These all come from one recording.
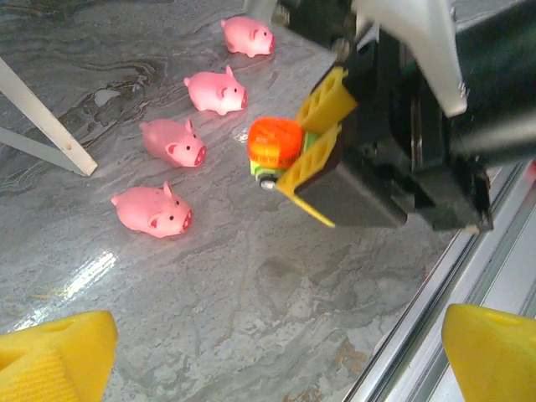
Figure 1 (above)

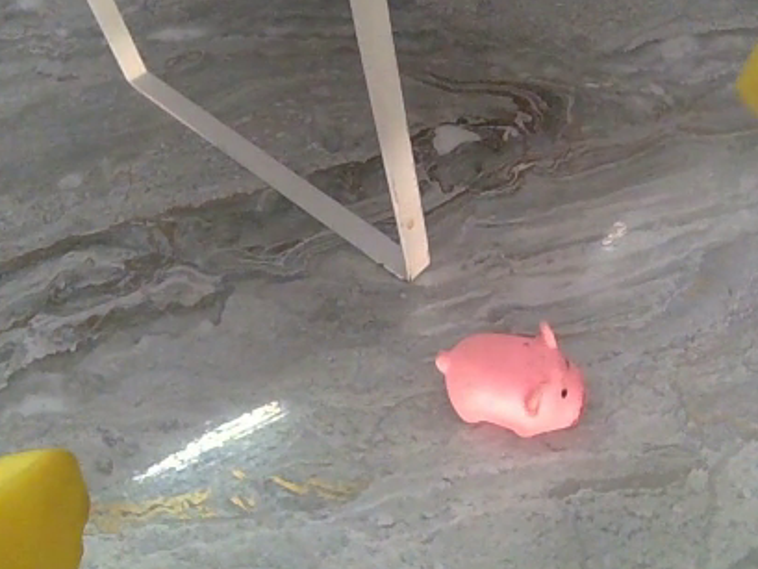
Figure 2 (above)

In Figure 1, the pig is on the left.
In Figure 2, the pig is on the right.
